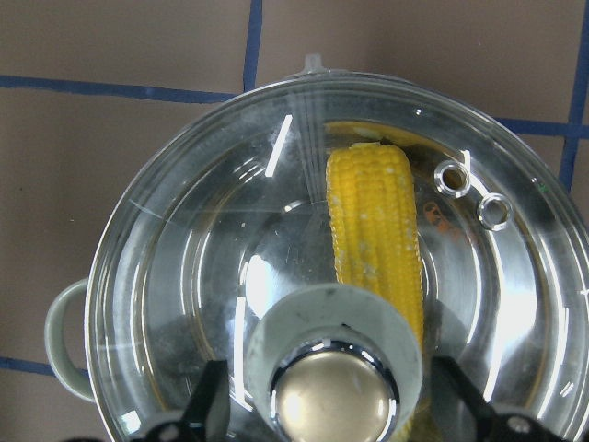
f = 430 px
need the TCP aimed at the lid, camera frame up or down?
up

Lateral offset direction of the lid relative to the TCP: left or right?
left

Aligning with the corn seen at [371, 200]. Lateral correction? Vertical correction (mm)? A rough figure will do. Digits only. Positive means right and up.
28, 61

Distance from the jaw tips to the corn seen at [371, 200] along the approach axis (mm)? A rough figure will do. Digits only.
78

Along the approach direction, how far is the lid past the fingertips (mm)? A rough figure will do. Digits only.
123

